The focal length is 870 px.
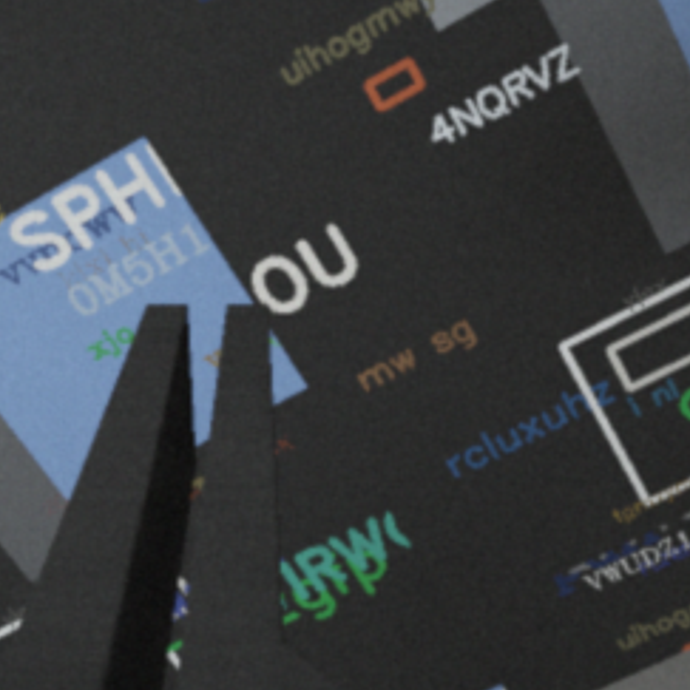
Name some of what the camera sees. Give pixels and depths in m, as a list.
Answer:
- box (305, 7): 0.123 m

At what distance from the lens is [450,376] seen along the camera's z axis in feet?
0.505

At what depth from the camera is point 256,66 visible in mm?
127

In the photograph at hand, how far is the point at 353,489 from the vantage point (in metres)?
0.163

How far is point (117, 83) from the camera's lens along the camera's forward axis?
0.126 meters

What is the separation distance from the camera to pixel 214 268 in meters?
0.141

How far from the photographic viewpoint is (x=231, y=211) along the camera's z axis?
137 mm
